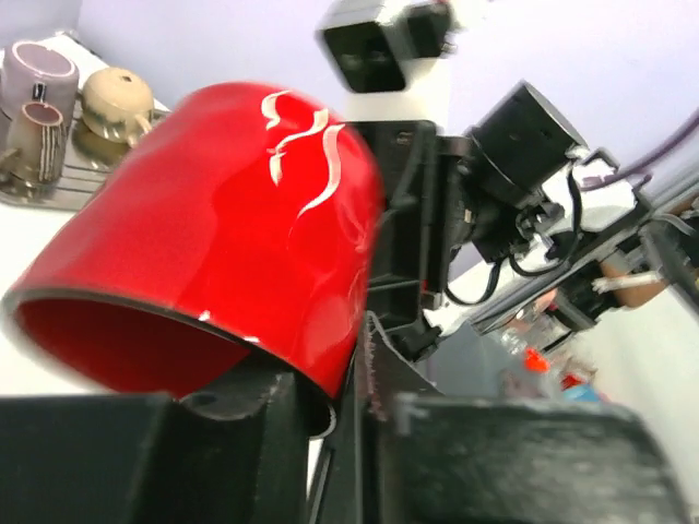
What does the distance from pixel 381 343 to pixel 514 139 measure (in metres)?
0.19

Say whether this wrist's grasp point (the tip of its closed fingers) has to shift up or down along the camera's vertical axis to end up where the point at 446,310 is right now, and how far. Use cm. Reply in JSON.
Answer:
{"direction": "down", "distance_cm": 4.5}

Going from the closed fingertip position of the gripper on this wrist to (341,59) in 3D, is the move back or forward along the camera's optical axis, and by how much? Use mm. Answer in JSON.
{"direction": "forward", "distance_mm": 66}

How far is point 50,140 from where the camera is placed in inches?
20.76

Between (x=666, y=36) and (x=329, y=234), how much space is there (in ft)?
2.60

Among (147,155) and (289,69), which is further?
(289,69)

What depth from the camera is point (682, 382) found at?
194.6 cm

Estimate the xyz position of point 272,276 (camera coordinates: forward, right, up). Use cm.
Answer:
(9.9, -1.7, -0.2)

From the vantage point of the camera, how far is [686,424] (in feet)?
6.19

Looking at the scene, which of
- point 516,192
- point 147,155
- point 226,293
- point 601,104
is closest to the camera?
point 226,293

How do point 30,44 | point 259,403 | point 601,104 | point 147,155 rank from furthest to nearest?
point 601,104
point 30,44
point 147,155
point 259,403

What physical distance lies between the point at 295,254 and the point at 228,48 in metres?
0.80

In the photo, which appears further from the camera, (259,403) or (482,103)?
(482,103)

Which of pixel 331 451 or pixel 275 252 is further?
pixel 331 451

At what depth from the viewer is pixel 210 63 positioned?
791mm

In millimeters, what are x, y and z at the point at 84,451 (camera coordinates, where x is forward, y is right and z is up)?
(31, -19, -14)

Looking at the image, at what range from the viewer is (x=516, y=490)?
2.9cm

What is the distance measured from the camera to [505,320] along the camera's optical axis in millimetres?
923

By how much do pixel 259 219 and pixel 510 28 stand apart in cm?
73.5

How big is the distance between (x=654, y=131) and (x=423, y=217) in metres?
0.74

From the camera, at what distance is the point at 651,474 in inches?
1.19

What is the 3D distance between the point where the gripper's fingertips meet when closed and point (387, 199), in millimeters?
69

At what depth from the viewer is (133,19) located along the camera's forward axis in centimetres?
77.0

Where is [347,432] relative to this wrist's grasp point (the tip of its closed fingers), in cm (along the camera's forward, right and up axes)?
(46.6, 0.6, -22.1)

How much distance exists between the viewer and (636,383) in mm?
2087

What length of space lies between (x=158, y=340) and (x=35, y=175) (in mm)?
545

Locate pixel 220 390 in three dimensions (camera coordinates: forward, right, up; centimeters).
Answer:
(7.8, -2.3, -2.2)
